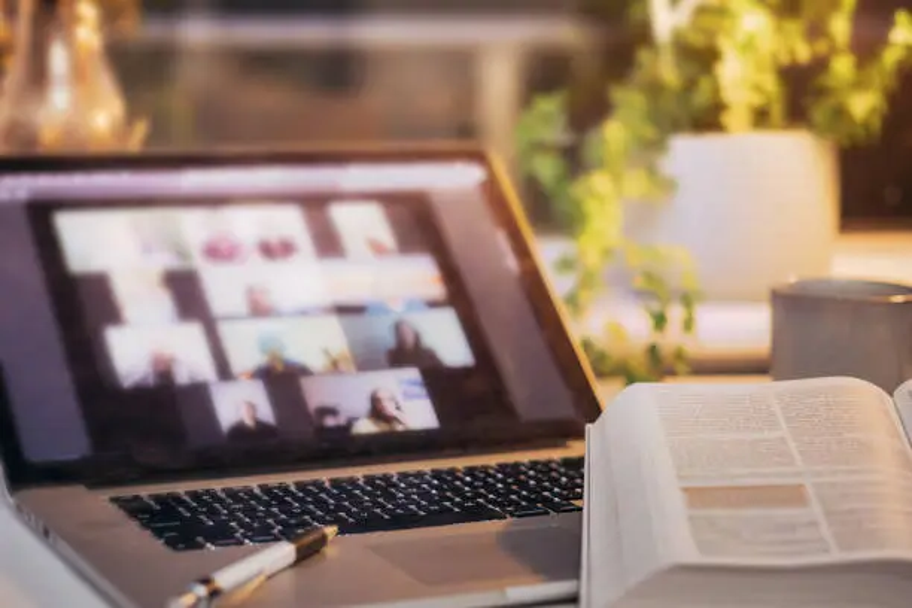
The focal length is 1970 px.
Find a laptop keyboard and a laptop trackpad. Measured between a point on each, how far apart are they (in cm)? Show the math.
Laptop keyboard: at (361, 502), depth ~ 99.6 cm
Laptop trackpad: at (486, 556), depth ~ 91.5 cm
Difference across the image ~ 6.4 cm
Depth difference = 99.6 - 91.5 = 8.1 cm
Total distance = sqrt(difference across the image**2 + depth difference**2) = sqrt(6.4**2 + 8.1**2) = 10.3 cm
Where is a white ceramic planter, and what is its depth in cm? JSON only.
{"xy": [748, 209], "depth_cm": 144.8}
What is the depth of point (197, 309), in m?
1.115
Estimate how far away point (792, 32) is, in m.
1.449
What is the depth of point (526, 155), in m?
1.505
